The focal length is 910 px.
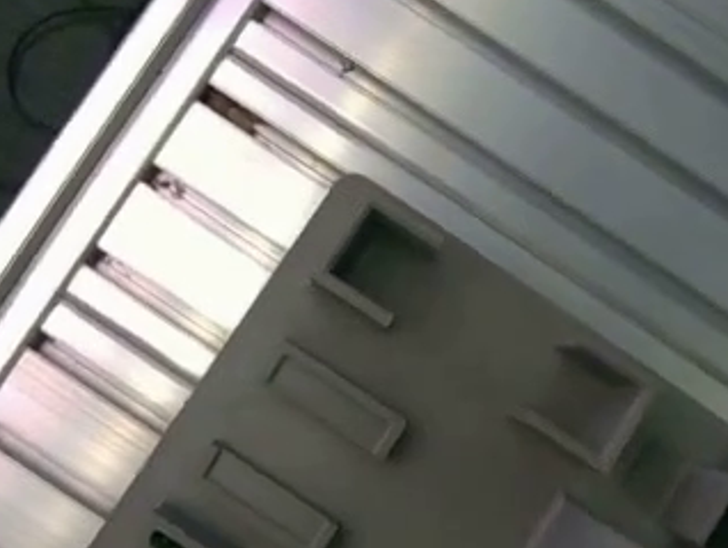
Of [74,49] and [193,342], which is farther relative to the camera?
[74,49]

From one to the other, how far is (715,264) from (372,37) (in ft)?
0.55

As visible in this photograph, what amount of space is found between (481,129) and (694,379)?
0.435 ft

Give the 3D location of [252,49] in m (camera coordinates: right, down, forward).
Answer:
(-0.045, -0.090, 0.369)

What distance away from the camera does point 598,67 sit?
37.3 centimetres

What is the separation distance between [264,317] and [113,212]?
0.248ft

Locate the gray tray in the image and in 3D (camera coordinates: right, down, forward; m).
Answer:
[461, 326], at (0.038, 0.021, 0.356)

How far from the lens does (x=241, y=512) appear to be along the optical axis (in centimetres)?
33.8

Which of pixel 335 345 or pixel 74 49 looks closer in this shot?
pixel 335 345

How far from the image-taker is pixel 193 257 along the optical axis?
362 millimetres

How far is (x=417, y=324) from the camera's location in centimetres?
35.5

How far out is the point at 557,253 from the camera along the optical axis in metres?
0.37

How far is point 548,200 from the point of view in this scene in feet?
1.21

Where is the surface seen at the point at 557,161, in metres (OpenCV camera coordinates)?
(0.078, -0.045, 0.369)

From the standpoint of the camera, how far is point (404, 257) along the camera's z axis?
358 millimetres

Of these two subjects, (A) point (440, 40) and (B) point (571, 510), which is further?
(A) point (440, 40)

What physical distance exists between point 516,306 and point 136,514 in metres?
0.17

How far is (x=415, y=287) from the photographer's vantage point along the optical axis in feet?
1.17
